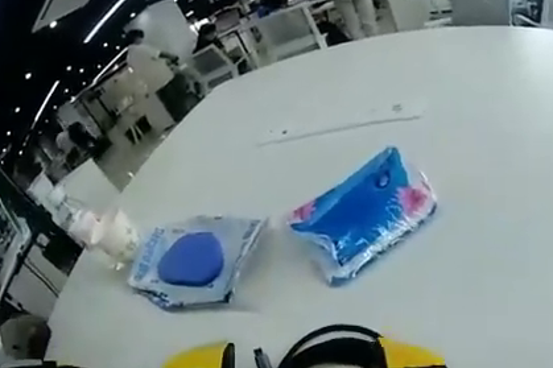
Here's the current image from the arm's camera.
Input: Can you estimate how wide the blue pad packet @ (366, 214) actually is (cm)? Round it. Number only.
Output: 8
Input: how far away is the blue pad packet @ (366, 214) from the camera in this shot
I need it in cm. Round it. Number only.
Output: 26
